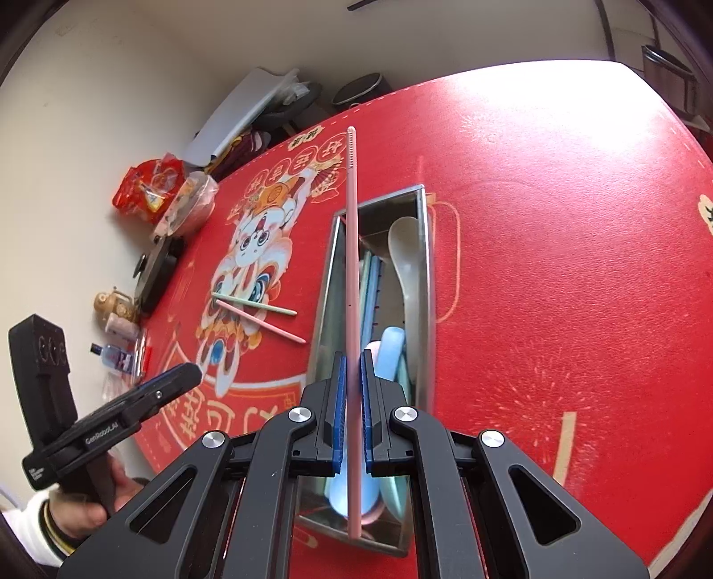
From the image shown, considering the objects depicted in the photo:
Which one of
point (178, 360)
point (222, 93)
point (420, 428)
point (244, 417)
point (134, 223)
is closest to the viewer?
point (420, 428)

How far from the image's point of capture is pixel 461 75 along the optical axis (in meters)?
0.338

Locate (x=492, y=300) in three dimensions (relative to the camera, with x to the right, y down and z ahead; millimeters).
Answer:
(108, 4, 192)

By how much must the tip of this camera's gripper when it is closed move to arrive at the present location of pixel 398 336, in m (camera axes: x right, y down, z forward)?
(0.033, -0.006, 0.070)

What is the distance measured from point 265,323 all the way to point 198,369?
13.9 centimetres

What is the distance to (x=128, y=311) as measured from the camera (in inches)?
26.86

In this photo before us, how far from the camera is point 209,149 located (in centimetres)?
86.6

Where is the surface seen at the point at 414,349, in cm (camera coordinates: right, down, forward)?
(4.6, 3.9, 19.4)

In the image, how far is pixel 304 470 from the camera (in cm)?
6.6

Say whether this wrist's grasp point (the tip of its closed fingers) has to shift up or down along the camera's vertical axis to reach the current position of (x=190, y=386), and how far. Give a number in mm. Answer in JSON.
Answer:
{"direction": "down", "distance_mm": 31}

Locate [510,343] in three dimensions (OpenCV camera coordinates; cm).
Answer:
(11.4, 3.4, 17.2)

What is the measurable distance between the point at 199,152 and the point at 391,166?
3.145 feet

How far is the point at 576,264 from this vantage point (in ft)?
0.524

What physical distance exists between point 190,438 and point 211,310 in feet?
0.712

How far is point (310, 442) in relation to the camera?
71mm

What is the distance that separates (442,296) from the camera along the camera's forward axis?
218 mm

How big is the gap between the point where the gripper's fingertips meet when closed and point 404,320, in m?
0.088

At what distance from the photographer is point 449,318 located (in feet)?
0.678

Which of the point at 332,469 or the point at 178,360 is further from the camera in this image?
the point at 178,360

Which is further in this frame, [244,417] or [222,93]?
[222,93]

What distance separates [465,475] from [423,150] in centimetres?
34.3

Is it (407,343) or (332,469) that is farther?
(407,343)

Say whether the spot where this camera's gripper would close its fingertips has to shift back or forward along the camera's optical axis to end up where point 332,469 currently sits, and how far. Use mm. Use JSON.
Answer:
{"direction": "back", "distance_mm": 63}

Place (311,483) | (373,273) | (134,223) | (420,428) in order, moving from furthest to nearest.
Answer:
(134,223), (373,273), (311,483), (420,428)

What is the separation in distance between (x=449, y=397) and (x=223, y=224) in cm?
57.4

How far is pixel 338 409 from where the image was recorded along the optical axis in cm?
8.4

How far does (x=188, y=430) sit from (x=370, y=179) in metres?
0.456
